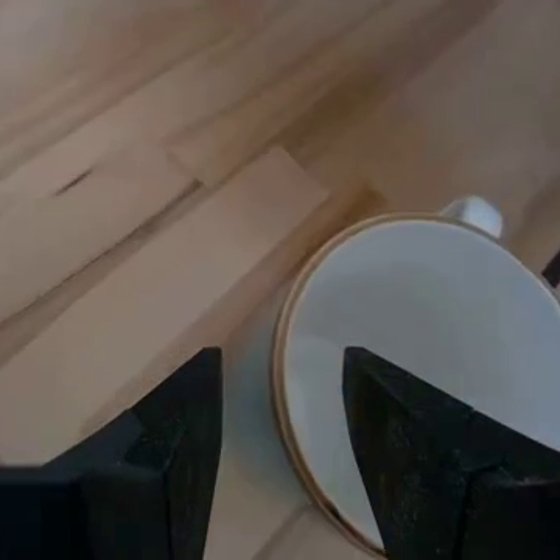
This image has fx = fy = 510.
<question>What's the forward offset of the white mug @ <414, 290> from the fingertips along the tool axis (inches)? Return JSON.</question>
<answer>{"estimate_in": 3.2}</answer>
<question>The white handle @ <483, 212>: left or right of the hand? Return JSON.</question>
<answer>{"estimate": "right"}</answer>
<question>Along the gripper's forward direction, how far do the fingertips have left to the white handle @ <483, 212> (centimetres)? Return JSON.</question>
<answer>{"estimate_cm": 15.0}</answer>
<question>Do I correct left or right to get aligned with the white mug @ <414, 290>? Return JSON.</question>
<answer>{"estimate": "right"}</answer>
